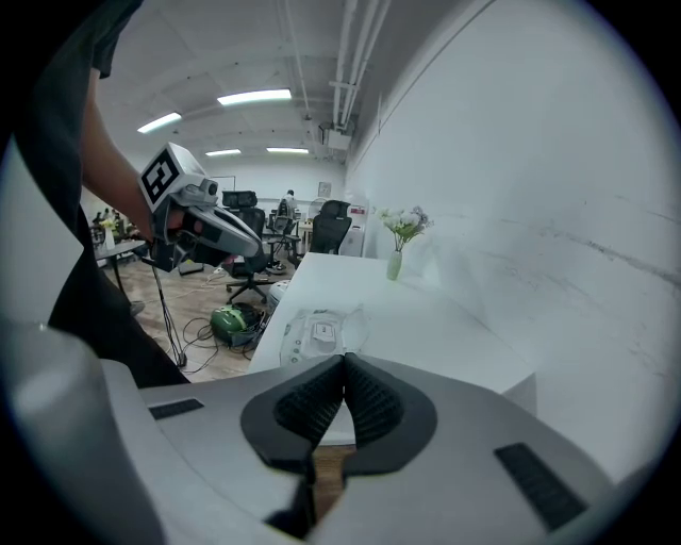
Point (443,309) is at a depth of 520 millimeters.
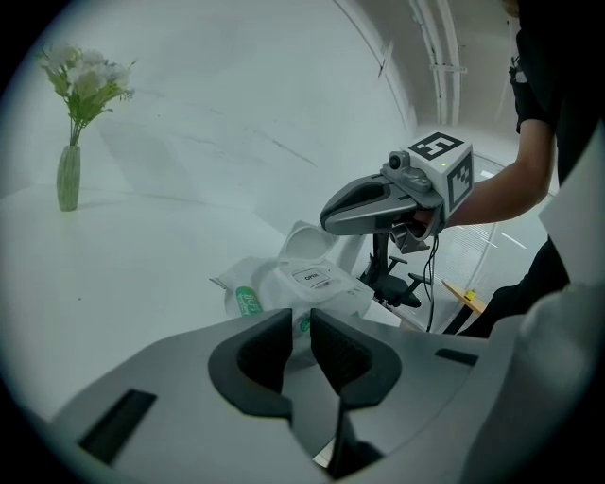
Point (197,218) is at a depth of 345 millimeters.
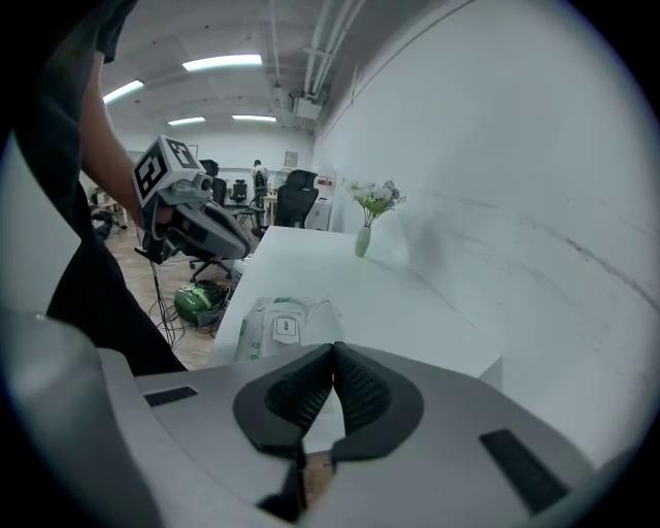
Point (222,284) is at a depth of 1656 millimeters.
